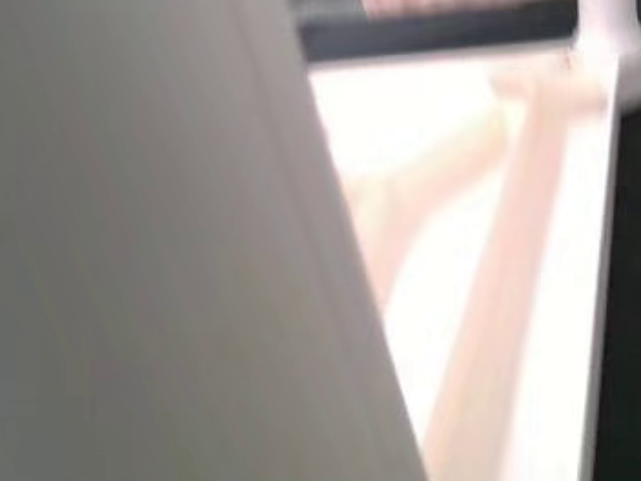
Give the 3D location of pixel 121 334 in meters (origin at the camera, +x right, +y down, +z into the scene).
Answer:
(-0.017, 0.008, 0.063)

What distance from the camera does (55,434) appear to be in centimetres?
6.3

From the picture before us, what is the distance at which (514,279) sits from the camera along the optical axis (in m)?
0.334

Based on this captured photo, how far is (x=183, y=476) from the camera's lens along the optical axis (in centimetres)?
6.8

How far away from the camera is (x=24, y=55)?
56 mm

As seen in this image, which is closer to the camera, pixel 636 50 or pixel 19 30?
pixel 19 30

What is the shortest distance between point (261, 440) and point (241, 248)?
0.061 feet

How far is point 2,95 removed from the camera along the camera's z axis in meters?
0.056

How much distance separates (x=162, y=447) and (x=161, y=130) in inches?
1.10

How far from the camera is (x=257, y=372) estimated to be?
0.233 ft

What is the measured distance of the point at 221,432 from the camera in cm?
6.9

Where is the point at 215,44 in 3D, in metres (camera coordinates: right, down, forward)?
(-0.009, -0.017, 0.065)

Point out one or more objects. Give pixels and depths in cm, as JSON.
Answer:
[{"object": "leg", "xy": [57, 232], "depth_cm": 6.0}]

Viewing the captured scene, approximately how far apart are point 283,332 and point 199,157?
0.019 meters

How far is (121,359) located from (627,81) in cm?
47.4

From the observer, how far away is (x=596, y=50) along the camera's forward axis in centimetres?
45.6

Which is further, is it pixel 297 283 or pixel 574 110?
pixel 574 110
